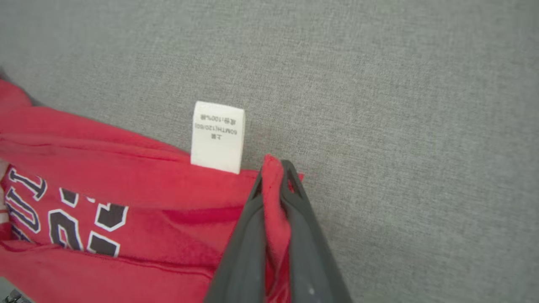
Width across the white care label near x=217, y=118, please. Measure in mm. A rough figure will do. Say it as you would aloud.
=> Twenty-six millimetres.
Quick check: how far is the garment near x=118, y=176 from the white care label near x=217, y=118 (mm)? A rough figure will do. Say it as you would aloud.
=> One hundred two millimetres.
